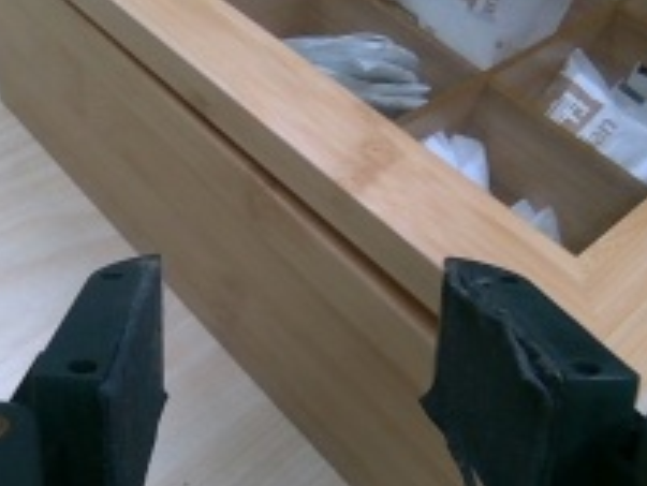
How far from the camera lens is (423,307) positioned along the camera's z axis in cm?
14.5

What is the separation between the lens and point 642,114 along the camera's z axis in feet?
0.767

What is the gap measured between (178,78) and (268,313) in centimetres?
6.4

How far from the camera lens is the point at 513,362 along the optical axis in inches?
3.26

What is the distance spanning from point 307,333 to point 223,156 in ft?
0.158

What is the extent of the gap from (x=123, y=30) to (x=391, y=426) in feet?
0.386

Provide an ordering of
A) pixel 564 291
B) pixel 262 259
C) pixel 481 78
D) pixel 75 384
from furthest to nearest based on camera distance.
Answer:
1. pixel 481 78
2. pixel 262 259
3. pixel 564 291
4. pixel 75 384

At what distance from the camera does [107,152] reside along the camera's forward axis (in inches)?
8.36

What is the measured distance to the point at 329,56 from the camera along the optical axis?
187mm

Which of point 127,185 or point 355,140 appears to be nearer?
point 355,140

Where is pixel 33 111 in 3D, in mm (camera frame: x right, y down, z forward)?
(-105, -48, 245)

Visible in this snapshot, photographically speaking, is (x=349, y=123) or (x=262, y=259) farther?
(x=262, y=259)

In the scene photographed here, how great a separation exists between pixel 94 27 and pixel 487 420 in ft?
0.489

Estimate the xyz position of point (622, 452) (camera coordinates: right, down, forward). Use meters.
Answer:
(0.031, 0.022, 0.077)

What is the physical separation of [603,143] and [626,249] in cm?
9.4

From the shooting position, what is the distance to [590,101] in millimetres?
230

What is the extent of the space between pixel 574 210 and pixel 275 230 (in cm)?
8.5

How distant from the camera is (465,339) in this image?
9.5cm

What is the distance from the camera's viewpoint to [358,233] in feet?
0.472

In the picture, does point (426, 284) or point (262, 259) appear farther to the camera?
point (262, 259)

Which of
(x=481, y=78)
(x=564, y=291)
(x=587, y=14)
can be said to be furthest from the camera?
(x=587, y=14)

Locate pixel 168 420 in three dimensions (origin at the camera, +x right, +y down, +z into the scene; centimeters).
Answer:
(-4.5, 5.1, 19.7)

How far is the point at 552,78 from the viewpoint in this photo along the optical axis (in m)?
0.232
